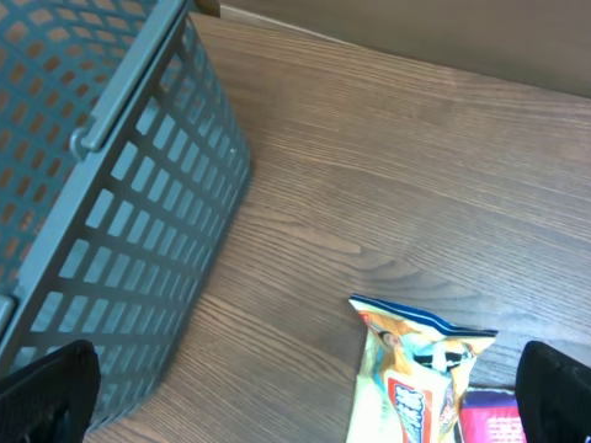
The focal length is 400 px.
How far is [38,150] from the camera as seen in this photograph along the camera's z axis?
1.585 feet

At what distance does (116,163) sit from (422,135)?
0.352 meters

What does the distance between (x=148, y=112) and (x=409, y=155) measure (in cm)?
30.6

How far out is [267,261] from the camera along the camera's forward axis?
476mm

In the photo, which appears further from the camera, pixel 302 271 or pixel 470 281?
pixel 302 271

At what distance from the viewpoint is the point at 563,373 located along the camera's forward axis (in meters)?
0.075

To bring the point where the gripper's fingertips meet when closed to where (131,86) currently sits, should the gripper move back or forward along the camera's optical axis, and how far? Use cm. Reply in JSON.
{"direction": "forward", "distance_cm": 13.9}

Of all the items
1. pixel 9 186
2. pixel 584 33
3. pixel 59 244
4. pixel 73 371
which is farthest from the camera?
pixel 9 186

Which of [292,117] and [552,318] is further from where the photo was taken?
[292,117]

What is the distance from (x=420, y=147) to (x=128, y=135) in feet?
1.100

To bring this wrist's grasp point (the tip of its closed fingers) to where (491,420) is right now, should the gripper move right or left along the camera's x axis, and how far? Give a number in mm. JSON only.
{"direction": "right", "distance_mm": 175}

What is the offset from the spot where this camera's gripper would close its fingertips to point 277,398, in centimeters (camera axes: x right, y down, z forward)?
(-1.9, 15.5, 33.0)

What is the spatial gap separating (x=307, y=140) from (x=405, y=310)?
24.4cm

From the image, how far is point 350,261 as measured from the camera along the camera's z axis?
0.452m

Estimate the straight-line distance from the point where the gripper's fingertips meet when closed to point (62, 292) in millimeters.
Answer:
220

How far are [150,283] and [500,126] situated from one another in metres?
0.413

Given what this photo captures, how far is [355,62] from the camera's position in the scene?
1.753 ft

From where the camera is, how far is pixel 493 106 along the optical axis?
468mm

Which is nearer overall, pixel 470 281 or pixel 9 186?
pixel 470 281

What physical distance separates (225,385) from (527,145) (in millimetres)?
430

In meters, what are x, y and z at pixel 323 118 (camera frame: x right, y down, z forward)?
(0.036, -0.133, 0.519)

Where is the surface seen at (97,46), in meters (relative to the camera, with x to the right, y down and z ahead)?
(-0.221, -0.196, 0.447)

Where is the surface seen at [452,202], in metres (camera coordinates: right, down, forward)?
(0.175, -0.021, 0.444)

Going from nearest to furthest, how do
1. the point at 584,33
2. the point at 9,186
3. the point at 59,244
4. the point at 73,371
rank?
1. the point at 73,371
2. the point at 59,244
3. the point at 584,33
4. the point at 9,186

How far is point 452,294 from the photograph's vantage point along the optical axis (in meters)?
0.415

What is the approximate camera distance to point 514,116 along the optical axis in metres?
0.458

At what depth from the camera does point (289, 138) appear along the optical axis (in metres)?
0.522
